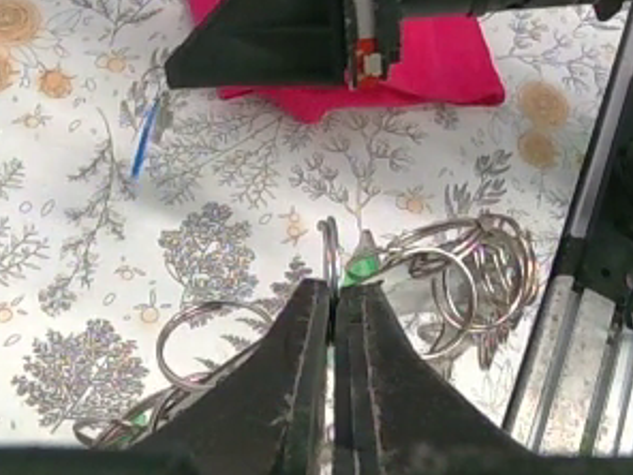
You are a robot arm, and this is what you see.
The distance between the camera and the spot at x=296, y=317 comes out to 12.2 centimetres.
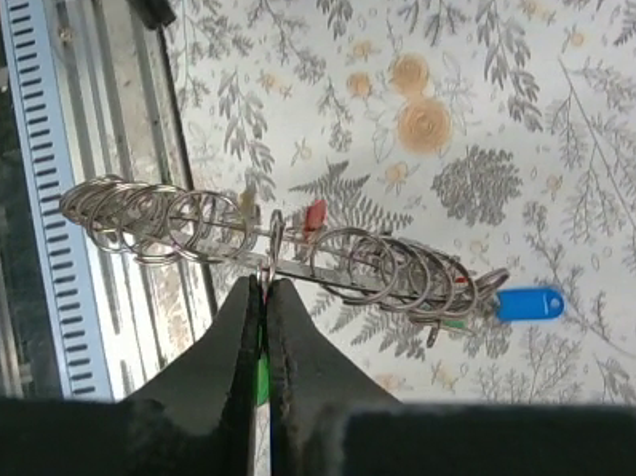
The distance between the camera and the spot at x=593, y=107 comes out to 46.4 centimetres.
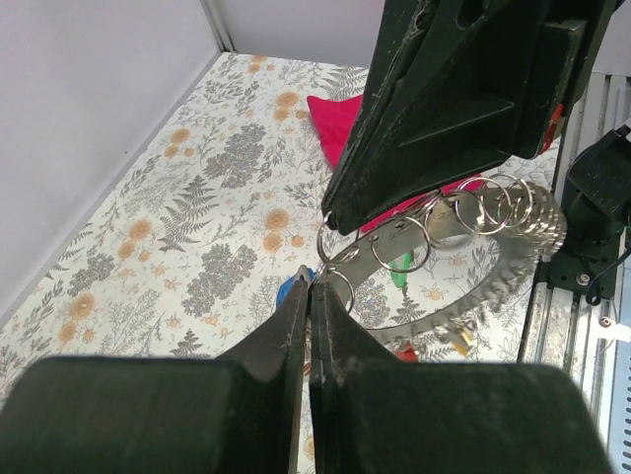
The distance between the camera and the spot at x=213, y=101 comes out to 78.5 centimetres.
